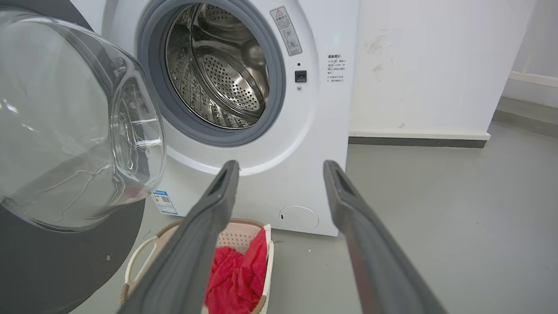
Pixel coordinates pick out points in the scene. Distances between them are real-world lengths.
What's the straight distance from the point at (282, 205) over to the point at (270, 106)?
27.9cm.
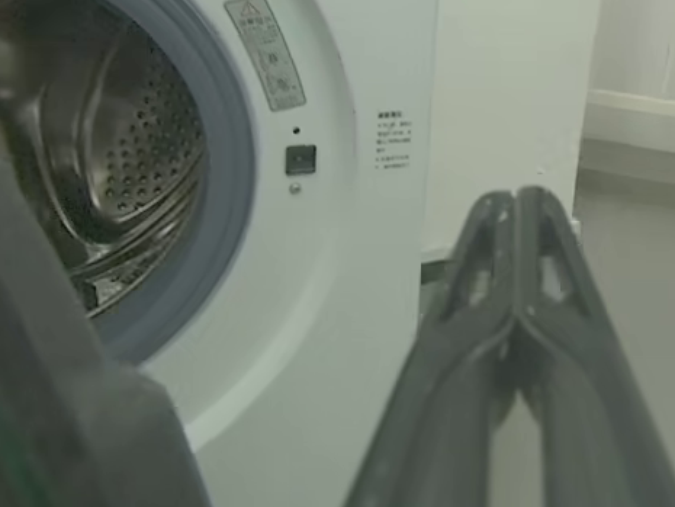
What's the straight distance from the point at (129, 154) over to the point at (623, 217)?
116.1cm.
